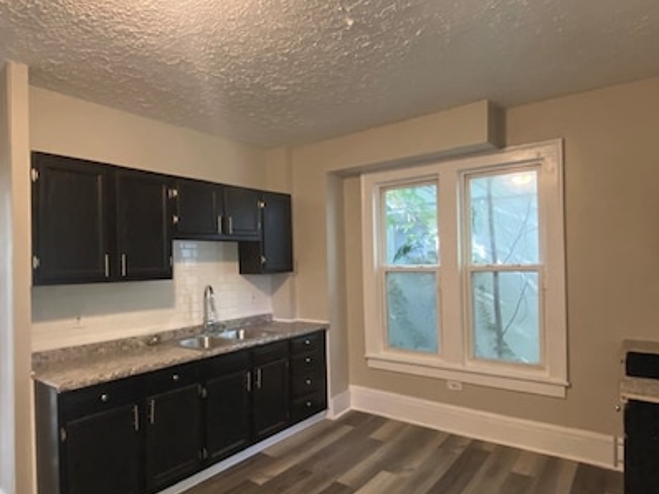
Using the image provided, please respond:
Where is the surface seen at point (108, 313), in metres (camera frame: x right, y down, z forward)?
(-1.64, 0.49, 3.15)

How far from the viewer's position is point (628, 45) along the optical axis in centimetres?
263

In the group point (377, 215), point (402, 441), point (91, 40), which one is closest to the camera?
point (91, 40)

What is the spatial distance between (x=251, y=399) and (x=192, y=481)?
2.34ft

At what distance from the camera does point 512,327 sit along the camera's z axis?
3767mm

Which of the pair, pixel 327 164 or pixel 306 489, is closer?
pixel 306 489

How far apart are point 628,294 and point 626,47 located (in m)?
1.60

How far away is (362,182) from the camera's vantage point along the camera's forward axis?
4.40 metres

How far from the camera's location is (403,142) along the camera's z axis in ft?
12.5

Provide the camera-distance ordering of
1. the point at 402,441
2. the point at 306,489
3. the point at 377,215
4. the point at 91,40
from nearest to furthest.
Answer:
the point at 91,40
the point at 306,489
the point at 402,441
the point at 377,215

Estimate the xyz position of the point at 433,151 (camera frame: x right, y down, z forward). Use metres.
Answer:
(0.80, -0.75, 3.64)

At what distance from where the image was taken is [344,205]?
15.0ft

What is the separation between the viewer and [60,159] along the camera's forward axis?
255 cm

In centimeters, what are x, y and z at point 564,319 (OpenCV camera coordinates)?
(171, 54, 346)

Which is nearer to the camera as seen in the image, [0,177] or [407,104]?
[0,177]

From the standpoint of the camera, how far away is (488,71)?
2890mm

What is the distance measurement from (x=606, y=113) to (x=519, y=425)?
7.79 ft

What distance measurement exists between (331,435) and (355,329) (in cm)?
108

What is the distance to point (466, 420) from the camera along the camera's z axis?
3840 mm

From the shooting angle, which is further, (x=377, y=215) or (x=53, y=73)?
(x=377, y=215)

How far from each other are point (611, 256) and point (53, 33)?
12.1 ft

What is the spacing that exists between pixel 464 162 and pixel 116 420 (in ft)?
10.4

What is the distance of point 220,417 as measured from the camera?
3120 millimetres
